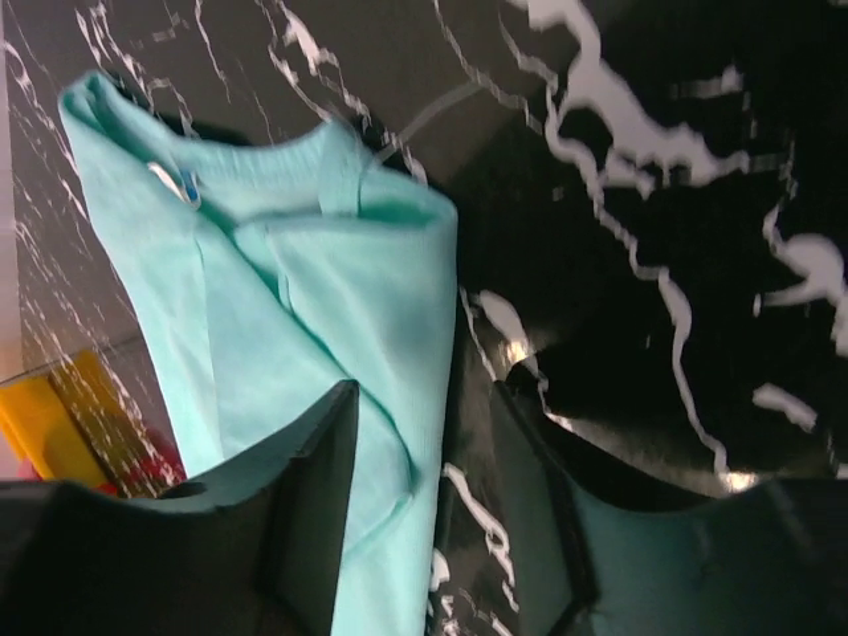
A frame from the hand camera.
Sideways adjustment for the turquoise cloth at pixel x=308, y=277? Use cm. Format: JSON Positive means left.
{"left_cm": 3.9}
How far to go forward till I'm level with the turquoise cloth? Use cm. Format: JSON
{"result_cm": 4.2}
